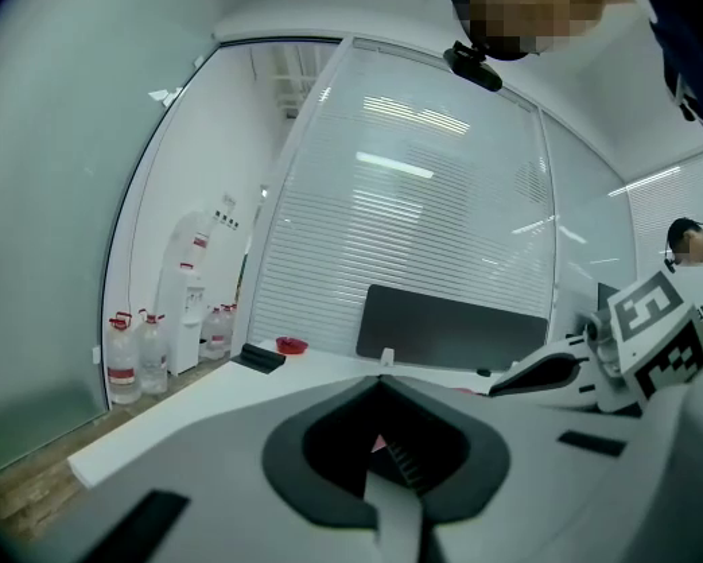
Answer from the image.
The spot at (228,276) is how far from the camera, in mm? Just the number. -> 2351
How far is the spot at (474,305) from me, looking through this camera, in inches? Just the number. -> 25.4
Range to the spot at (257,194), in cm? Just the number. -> 260.3
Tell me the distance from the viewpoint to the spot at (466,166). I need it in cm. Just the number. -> 72.1
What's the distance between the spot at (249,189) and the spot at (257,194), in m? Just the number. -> 0.207
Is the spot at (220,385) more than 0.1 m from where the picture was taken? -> yes
